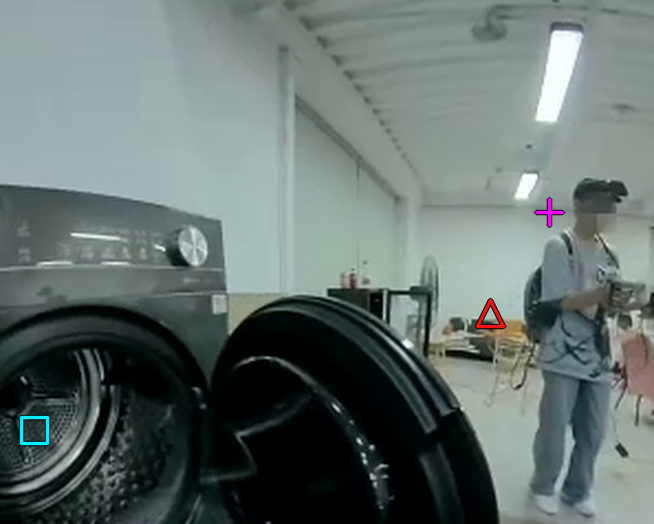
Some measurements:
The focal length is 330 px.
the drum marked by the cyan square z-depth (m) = 0.6
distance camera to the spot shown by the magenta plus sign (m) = 5.0
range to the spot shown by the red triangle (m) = 5.0
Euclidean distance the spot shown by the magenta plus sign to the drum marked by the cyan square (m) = 6.3
